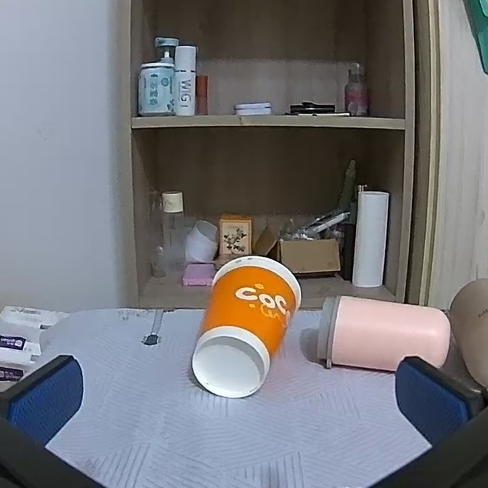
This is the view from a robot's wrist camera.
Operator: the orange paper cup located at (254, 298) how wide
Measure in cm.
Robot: 6.8 centimetres
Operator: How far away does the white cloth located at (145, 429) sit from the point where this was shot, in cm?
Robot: 32.6 centimetres
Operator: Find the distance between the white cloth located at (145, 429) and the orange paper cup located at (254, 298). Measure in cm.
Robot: 14.4 centimetres
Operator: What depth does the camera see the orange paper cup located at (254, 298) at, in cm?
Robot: 41.0 centimetres
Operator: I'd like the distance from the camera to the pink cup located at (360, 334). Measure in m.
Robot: 0.398 metres
